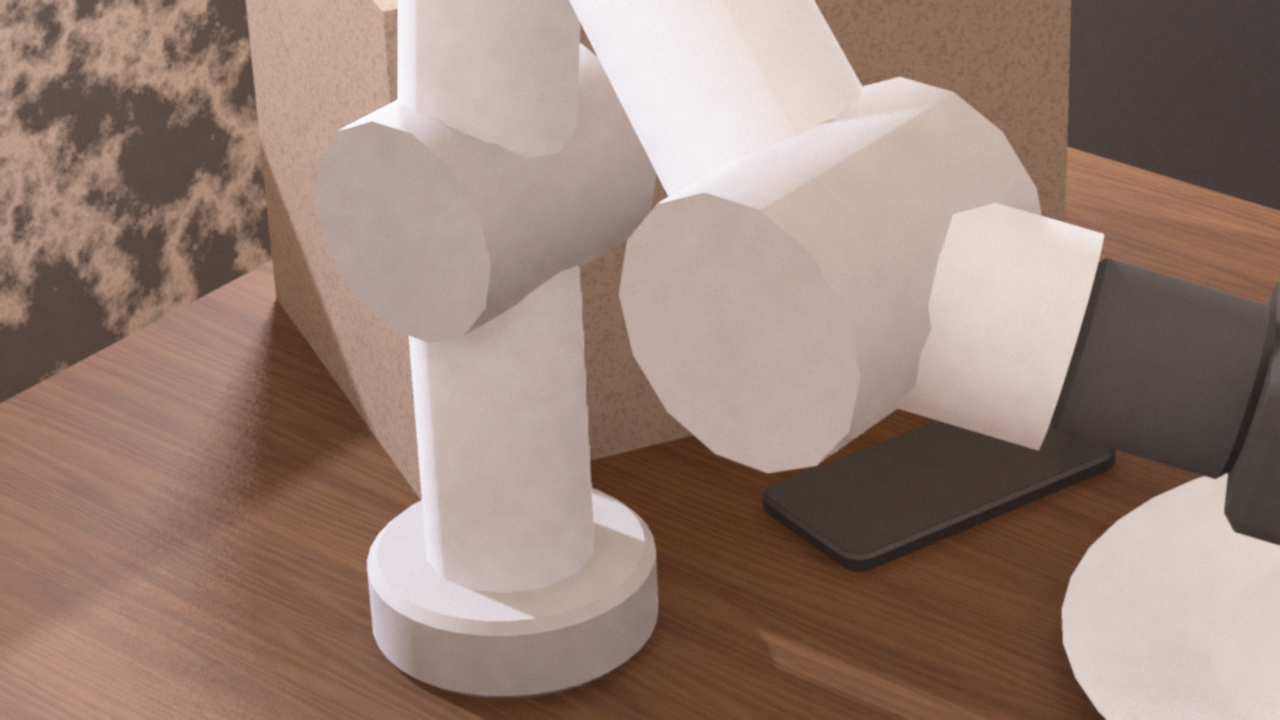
> how far is it pixel (226, 201) to the phone @ (924, 490)
Tell me briefly.
Just about 1.8 feet.
> How far is the phone @ (924, 490) from where the picture was taken? Tell me briefly.
About 4.6 feet from the camera.
> Of the two, pixel (226, 201) and pixel (1263, 371), which is closest to the camera? Tell me briefly.
Pixel (1263, 371), it seems.
> If you stretched a string from pixel (386, 433) straight to pixel (537, 484), how long would it be? Tell me briefly.
Looks like 0.6 feet.
